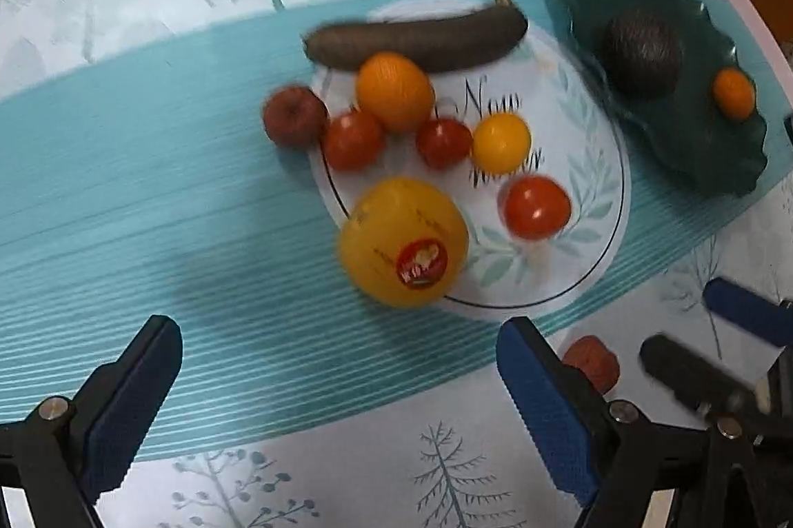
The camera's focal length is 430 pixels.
- the yellow fruit at pixel (404, 243) z distance from camera: 15.0cm.
- the yellow fruit at pixel (404, 243) width estimate: 4.8cm.
- the avocado at pixel (642, 52) distance from viewpoint: 19.6cm.
- the green dish at pixel (675, 147) distance from lens: 22.3cm.
